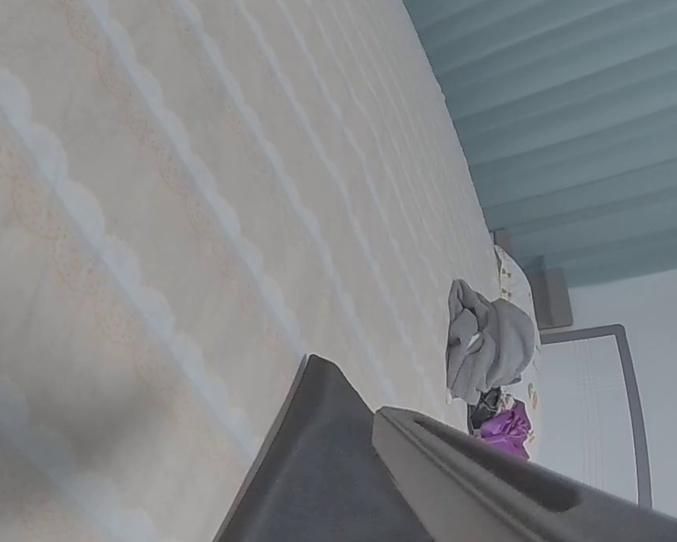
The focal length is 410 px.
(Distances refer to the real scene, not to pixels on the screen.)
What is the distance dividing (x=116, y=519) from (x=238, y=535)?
0.246 ft

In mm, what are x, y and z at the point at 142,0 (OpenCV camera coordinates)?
(-102, -157, 186)

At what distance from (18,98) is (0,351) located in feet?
0.329

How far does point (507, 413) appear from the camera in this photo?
0.811 metres

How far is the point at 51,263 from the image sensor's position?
0.422 ft

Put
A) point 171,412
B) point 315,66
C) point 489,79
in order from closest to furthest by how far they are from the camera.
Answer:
point 171,412, point 315,66, point 489,79

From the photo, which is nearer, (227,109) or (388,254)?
(227,109)

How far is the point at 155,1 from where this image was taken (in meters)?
0.195

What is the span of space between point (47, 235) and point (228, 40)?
8.00 inches

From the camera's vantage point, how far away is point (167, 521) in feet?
0.543

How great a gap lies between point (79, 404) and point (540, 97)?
1.736m

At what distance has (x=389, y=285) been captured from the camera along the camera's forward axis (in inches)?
18.02

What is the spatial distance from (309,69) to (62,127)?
284 mm

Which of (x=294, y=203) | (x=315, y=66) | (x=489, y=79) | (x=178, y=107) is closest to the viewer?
(x=178, y=107)

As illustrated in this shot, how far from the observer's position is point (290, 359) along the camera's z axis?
0.889 feet

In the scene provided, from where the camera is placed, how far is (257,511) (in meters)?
0.208

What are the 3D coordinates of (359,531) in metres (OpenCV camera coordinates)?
(0.027, 0.194, 0.297)

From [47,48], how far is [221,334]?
0.547ft

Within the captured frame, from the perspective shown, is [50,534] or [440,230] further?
[440,230]

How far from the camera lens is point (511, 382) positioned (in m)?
0.844

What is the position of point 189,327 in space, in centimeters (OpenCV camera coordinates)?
(-7.1, 2.9, 19.3)

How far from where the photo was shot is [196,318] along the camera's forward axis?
198mm

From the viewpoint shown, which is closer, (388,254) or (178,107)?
(178,107)
